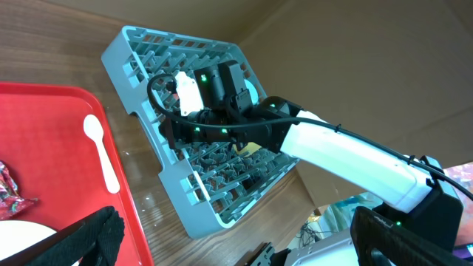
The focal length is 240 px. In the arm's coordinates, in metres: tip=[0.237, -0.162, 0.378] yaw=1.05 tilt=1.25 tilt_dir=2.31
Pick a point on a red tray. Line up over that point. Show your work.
Red tray: pixel (48, 151)
Spot straight below the gripper: below the image
Gap right in the image ≈ -0.069 m
Gap up in the image ≈ 0.189 m
Image right, in the arm's axes = (cos(yaw), sin(yaw)) = (cos(1.05), sin(1.05)) = (0.498, 0.867)
Image up, in the arm's axes = (-sin(yaw), cos(yaw)) = (-0.867, 0.498)
Move = gap right × image right + gap up × image up = -0.069 × (0.498, 0.867) + 0.189 × (-0.867, 0.498) = (-0.198, 0.034) m
Target = tip + move = (0.237, -0.162) + (-0.198, 0.034) = (0.039, -0.128) m
Distance to move = √((-0.198)² + 0.034²) = 0.201 m
Lined up before moving (within 0.02 m)? 0.201 ≥ 0.02, so no
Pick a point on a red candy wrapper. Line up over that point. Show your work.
Red candy wrapper: pixel (13, 203)
Spot straight below the gripper: below the image
Gap right in the image ≈ -0.071 m
Gap up in the image ≈ 0.090 m
Image right, in the arm's axes = (cos(yaw), sin(yaw)) = (cos(1.05), sin(1.05)) = (0.498, 0.867)
Image up, in the arm's axes = (-sin(yaw), cos(yaw)) = (-0.867, 0.498)
Move = gap right × image right + gap up × image up = -0.071 × (0.498, 0.867) + 0.090 × (-0.867, 0.498) = (-0.113, -0.017) m
Target = tip + move = (0.237, -0.162) + (-0.113, -0.017) = (0.124, -0.179) m
Distance to move = √((-0.113)² + (-0.017)²) = 0.114 m
Lined up before moving (within 0.02 m)? 0.114 ≥ 0.02, so no
